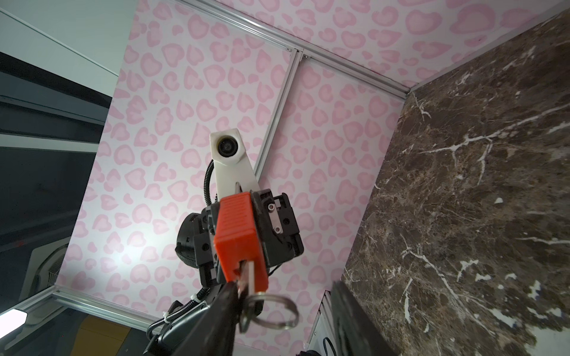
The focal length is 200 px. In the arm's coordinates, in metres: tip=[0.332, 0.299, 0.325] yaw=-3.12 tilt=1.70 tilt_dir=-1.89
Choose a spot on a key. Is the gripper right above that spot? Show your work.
Key: at (248, 277)
Going straight down, the gripper lands: right of the image
Gap right in the image ~ -0.004 m
Gap up in the image ~ 0.007 m
Image right, in the arm's axes = (cos(yaw), sin(yaw)) = (cos(-3.12), sin(-3.12)) = (-1.000, -0.022)
Image up, in the arm's axes = (-sin(yaw), cos(yaw)) = (0.022, -1.000)
Move = gap right * image right + gap up * image up = -0.004 * (-1.000, -0.022) + 0.007 * (0.022, -1.000) = (0.004, -0.007) m
Goal = tip + move = (0.332, 0.299) + (0.004, -0.007) = (0.336, 0.292) m
Length of the move = sqrt(0.004**2 + (-0.007)**2) = 0.008 m
Lined up (within 0.02 m)? 0.008 < 0.02, so yes
